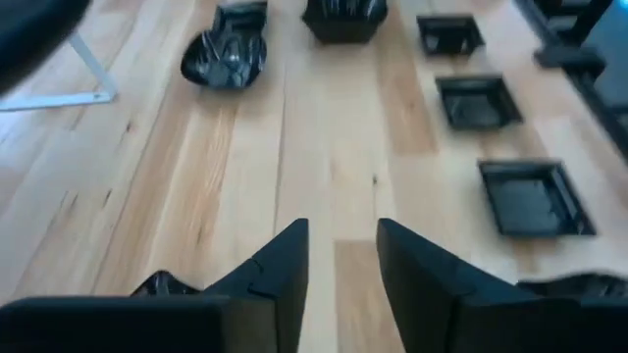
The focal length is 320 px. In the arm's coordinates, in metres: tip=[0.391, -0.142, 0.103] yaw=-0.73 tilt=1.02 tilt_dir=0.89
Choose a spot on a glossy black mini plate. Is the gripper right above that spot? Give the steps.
Glossy black mini plate: at (533, 199)
Spot straight below the gripper: (348, 319)
Offset right in the image ≈ 0.140 m
Offset up in the image ≈ 0.078 m
Image right, in the arm's axes = (cos(yaw), sin(yaw)) = (cos(-0.73), sin(-0.73)) = (0.745, -0.667)
Image up, in the arm's axes = (-sin(yaw), cos(yaw)) = (0.667, 0.745)
Move = offset right × image right + offset up × image up = 0.140 × (0.745, -0.667) + 0.078 × (0.667, 0.745) = (0.156, -0.035) m
Goal = tip + move = (0.391, -0.142) + (0.156, -0.035) = (0.547, -0.177) m
Distance to move = √(0.156² + (-0.035)²) = 0.160 m
Lined up (within 0.02 m)? 0.160 ≥ 0.02, so no
